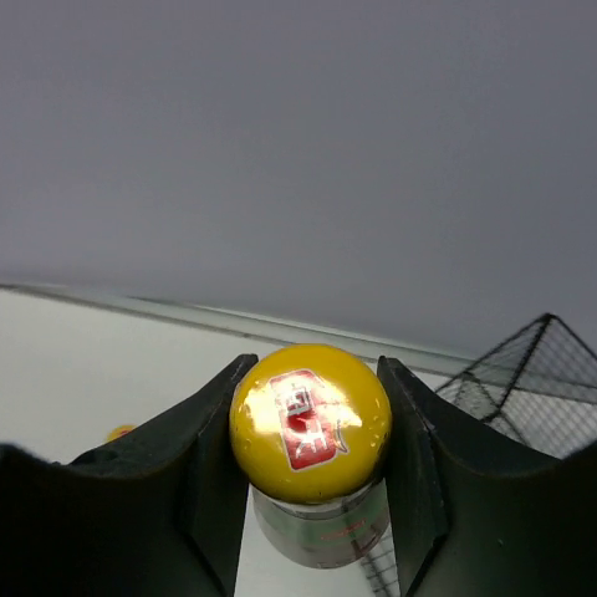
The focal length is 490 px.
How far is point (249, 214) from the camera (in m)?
0.572
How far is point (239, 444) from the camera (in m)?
0.080
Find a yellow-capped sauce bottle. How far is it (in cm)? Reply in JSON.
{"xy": [311, 417], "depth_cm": 9.9}
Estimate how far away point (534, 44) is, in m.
0.369
